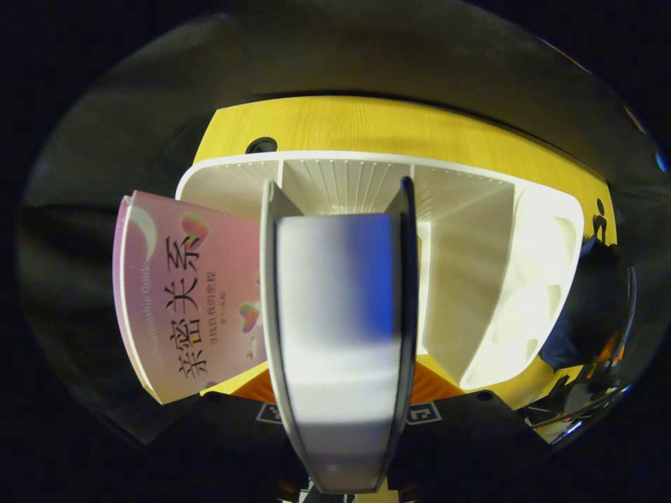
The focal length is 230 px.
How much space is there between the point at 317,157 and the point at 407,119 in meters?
0.270

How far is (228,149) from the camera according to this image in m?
0.307

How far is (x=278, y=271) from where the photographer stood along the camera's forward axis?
0.067 meters

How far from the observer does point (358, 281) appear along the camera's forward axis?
0.214 feet

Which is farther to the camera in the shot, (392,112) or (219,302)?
(392,112)

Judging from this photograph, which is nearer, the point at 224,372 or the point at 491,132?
the point at 224,372

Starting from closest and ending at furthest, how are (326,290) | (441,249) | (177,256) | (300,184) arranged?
(326,290), (177,256), (300,184), (441,249)

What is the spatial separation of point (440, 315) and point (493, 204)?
0.179 meters

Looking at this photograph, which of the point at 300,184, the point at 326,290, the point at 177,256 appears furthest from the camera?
the point at 300,184

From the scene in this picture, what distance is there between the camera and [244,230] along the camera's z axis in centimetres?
18.0

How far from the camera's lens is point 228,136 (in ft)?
0.992

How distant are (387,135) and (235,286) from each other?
311 mm

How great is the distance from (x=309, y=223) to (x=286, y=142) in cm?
30.9

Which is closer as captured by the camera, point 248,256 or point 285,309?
point 285,309

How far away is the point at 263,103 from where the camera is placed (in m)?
0.294

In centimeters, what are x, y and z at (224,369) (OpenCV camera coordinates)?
(-9.6, 11.2, 14.8)

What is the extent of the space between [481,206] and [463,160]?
0.180m

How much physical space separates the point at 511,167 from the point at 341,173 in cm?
35.1

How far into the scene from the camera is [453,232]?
23.9 centimetres

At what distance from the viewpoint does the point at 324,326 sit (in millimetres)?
64

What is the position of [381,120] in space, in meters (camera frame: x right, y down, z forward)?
(0.068, -0.235, 0.292)

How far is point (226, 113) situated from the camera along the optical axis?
299 millimetres

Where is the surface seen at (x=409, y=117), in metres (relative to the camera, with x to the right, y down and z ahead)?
(0.115, -0.248, 0.288)
